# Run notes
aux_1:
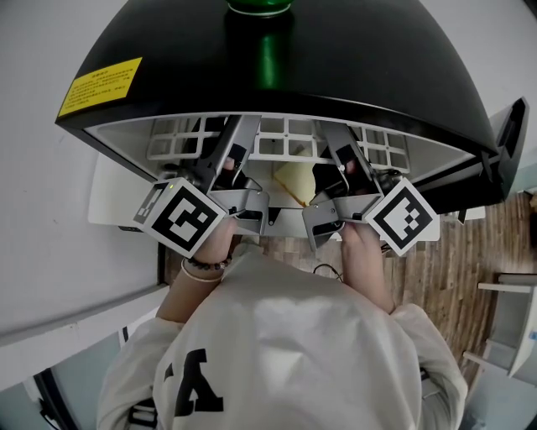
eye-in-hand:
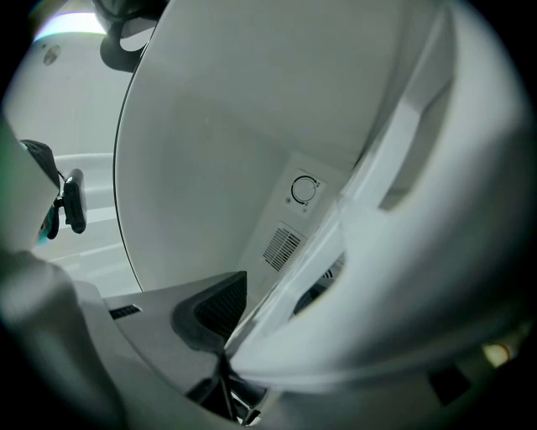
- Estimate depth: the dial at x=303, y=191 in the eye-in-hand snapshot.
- about 20.2 centimeters
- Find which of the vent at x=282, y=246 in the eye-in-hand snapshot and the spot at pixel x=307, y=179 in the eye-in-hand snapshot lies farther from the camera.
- the vent at x=282, y=246 in the eye-in-hand snapshot
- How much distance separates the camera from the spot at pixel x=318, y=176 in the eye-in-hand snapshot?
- about 18.8 centimeters
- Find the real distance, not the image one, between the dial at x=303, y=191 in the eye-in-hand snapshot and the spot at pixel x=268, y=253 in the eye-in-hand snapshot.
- about 14.1 centimeters
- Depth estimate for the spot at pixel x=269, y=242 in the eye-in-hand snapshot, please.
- about 24.6 centimeters
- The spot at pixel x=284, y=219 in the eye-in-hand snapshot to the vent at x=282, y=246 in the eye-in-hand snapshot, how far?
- about 5.2 centimeters
